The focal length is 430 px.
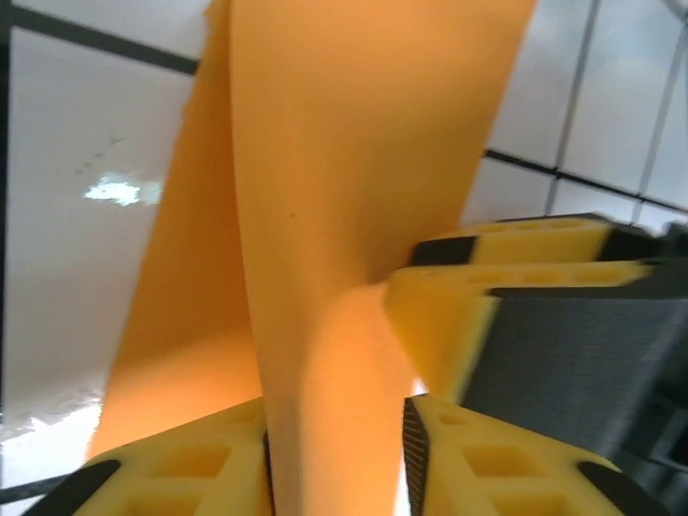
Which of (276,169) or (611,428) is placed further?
(276,169)

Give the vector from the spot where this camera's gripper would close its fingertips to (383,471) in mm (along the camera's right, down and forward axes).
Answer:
(14, 45, 66)

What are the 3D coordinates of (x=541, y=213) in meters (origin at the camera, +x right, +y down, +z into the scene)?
(0.091, -0.022, 0.194)

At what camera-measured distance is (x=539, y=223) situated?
151 mm

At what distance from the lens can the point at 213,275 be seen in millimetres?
111

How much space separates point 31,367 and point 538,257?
0.464ft

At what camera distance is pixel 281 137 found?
111 millimetres

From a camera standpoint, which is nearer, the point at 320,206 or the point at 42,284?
the point at 42,284

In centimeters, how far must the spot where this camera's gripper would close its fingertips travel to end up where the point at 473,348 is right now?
3.2

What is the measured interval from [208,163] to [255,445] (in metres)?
0.07

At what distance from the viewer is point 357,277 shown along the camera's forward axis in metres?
0.14

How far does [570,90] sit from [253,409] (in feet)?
0.62

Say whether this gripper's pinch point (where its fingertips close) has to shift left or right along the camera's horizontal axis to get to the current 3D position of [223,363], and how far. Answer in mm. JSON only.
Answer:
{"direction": "left", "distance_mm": 34}

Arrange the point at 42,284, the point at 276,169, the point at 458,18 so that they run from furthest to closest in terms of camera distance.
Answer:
the point at 458,18
the point at 276,169
the point at 42,284

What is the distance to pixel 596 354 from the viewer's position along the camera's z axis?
0.287 feet

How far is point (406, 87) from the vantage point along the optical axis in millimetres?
133

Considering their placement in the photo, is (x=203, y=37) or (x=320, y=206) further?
(x=320, y=206)

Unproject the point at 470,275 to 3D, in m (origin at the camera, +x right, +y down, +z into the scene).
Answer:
(0.033, 0.004, 0.110)

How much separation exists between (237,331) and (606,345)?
8.9cm

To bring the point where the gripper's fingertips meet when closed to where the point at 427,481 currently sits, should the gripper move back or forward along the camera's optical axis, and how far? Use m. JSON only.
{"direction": "back", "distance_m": 0.019}

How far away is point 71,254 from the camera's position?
0.299ft

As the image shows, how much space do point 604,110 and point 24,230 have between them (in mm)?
238

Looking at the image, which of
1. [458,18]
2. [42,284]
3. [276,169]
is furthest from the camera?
[458,18]

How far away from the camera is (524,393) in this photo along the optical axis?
0.10 m

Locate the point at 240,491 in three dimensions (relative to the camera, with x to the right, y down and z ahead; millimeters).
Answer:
(-14, 32, 59)

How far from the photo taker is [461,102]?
149 mm
